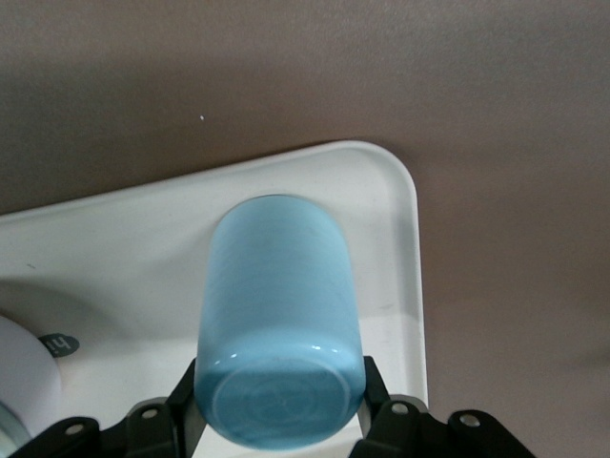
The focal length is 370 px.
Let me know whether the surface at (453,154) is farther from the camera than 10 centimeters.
Yes
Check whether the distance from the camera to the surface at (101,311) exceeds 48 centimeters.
No
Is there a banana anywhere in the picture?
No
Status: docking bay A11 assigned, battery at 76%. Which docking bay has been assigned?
The assigned docking bay is A11.
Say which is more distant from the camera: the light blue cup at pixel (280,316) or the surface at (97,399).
surface at (97,399)
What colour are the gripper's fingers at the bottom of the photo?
Black
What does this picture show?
A black gripper is around a light blue cup over a white tray on a brownish surface, with part of a whitish rounded object at the left edge.
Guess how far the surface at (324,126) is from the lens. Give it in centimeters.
16.8
